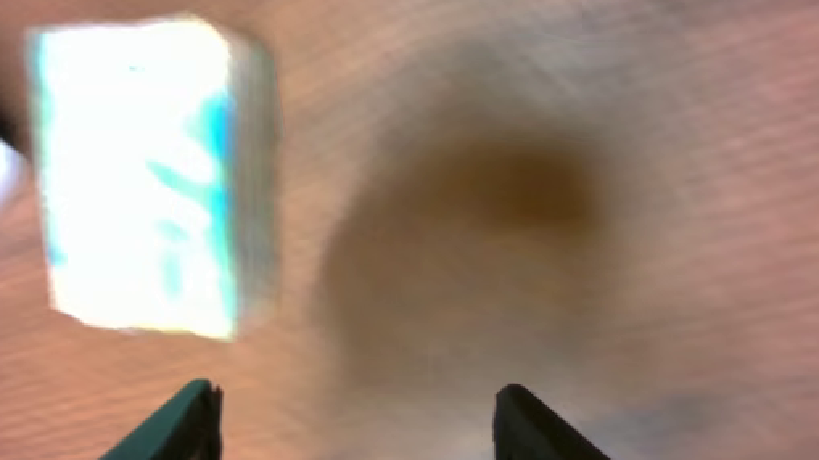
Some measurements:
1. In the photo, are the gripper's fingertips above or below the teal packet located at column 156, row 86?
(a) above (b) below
b
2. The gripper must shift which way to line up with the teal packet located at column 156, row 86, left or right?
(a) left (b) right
a
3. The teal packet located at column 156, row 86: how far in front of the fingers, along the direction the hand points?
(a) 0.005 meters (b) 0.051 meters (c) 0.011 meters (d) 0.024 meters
b
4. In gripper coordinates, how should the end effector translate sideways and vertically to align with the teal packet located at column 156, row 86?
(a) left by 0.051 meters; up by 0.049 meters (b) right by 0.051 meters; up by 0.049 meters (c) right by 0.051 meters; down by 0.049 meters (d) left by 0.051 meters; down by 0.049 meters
a
